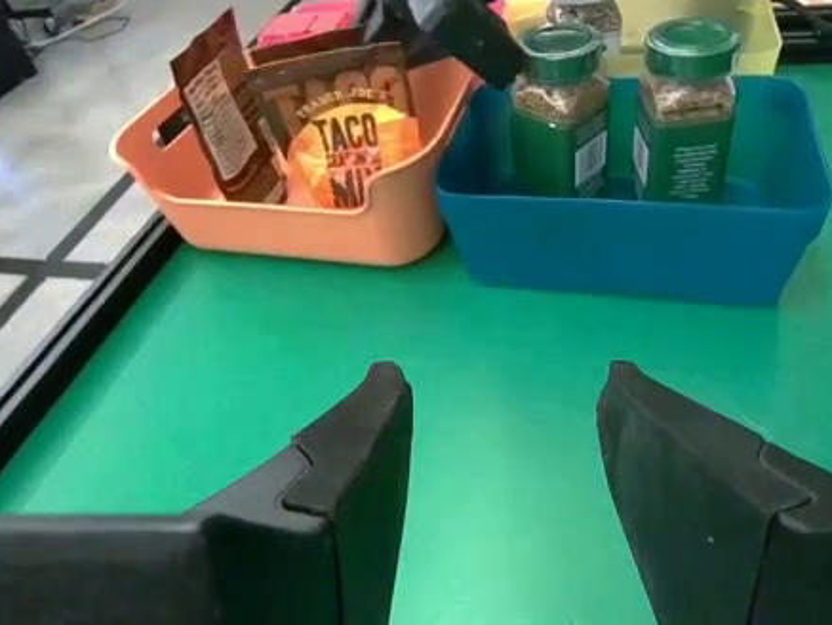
To line the orange bin at (387,233) up with the gripper, the robot's other arm would have to move it in this image to the right.
Carrying the orange bin at (387,233) to the blue bin at (615,244) means a horizontal move to the right in the frame.
Compared with the packet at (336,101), the jaws are further to the right in the image.
Vertical direction in the photo, the orange bin at (387,233) to the packet: up.
The vertical direction in the picture that takes the packet to the blue bin at (615,244) is down.
